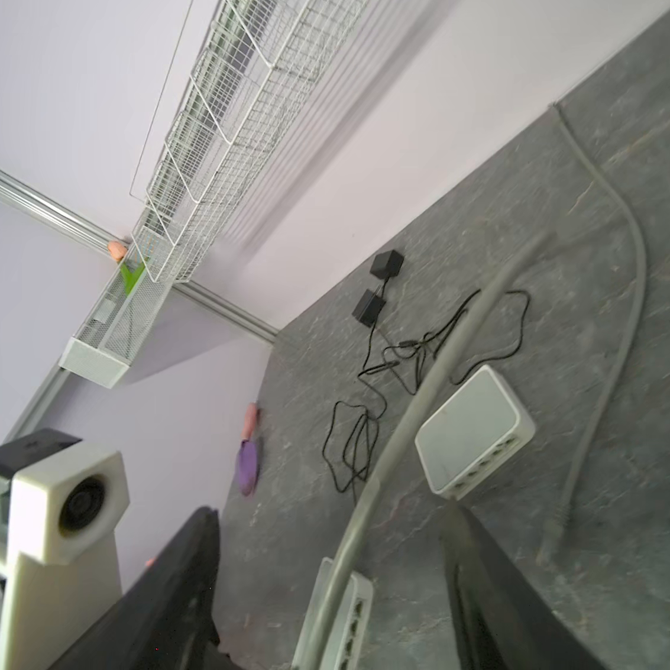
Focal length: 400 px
the switch end-to-end length: 109 mm
the switch depth estimate: 347 mm
